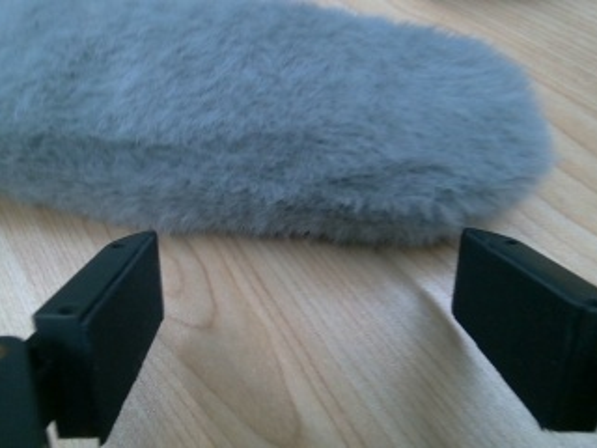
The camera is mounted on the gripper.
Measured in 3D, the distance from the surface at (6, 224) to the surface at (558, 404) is 153 millimetres.
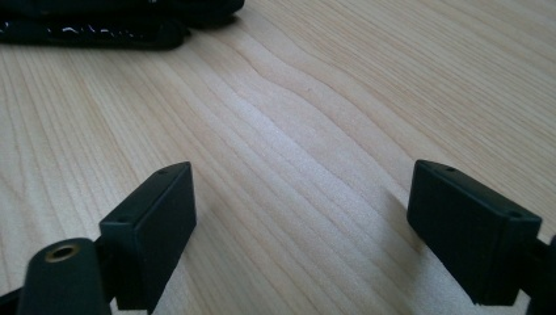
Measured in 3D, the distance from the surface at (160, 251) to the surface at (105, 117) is 88 millimetres.
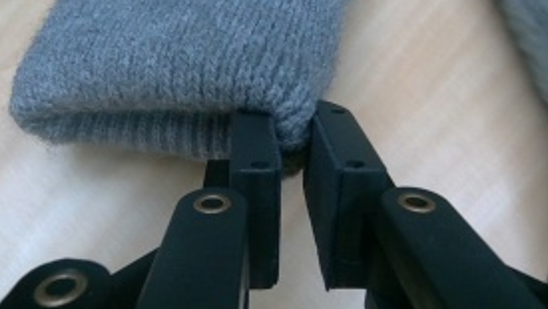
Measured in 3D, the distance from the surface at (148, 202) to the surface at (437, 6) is 126 millimetres.
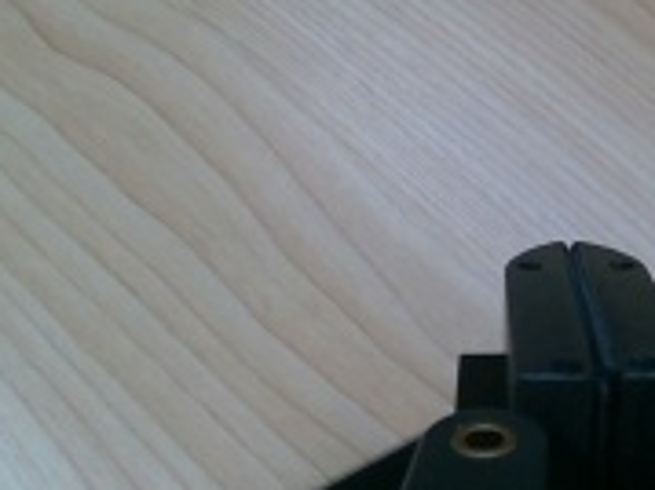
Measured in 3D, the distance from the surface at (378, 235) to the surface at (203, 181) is 44 millimetres.
